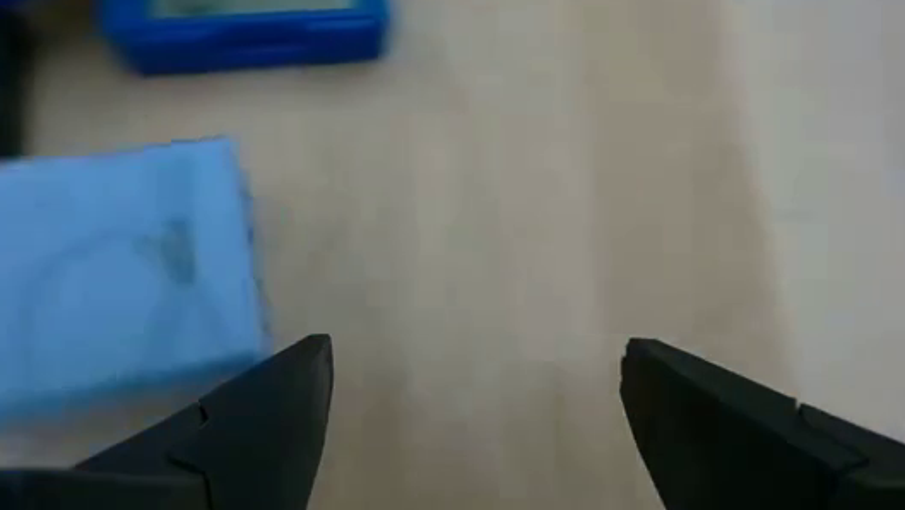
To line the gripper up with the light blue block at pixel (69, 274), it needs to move 7.1 centimeters left.
